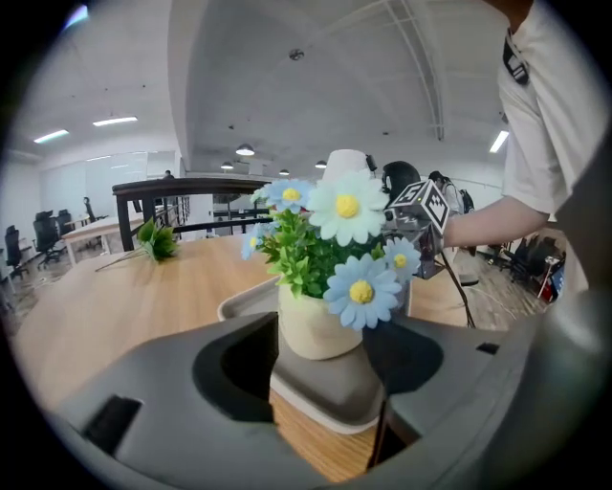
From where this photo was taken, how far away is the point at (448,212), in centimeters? 19.4 centimeters.
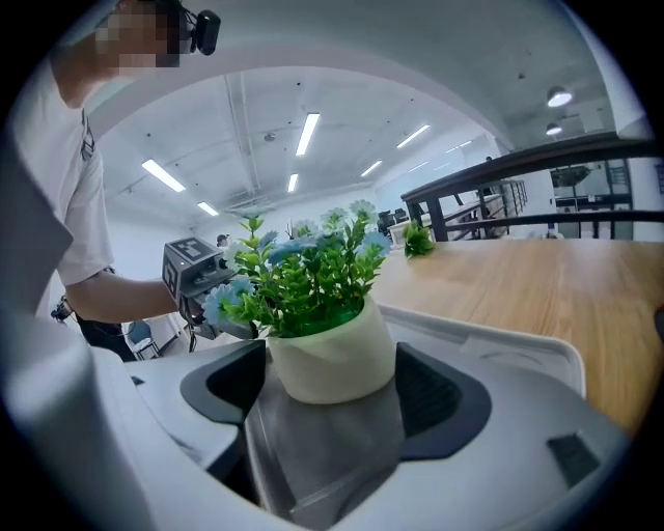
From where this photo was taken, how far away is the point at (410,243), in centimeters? 51.9 centimeters.
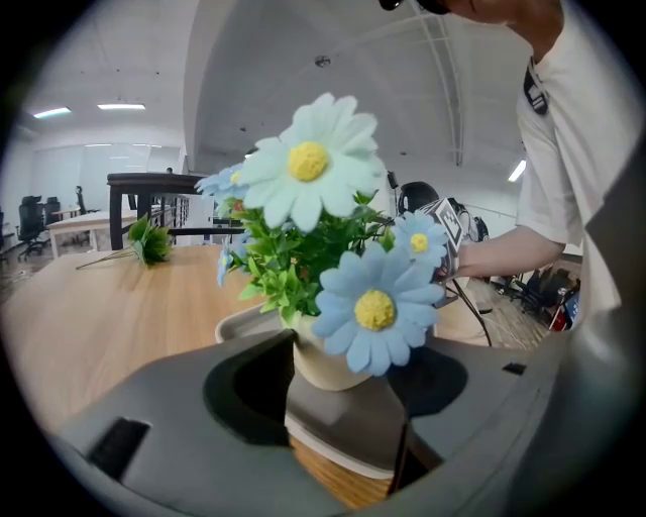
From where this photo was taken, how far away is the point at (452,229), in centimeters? 18.2 centimeters.
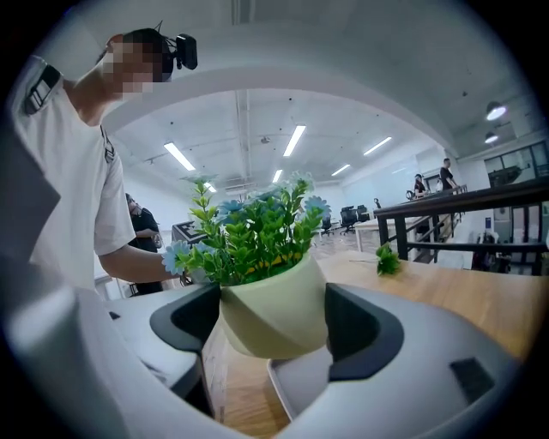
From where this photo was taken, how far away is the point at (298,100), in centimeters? 218.9 centimeters.
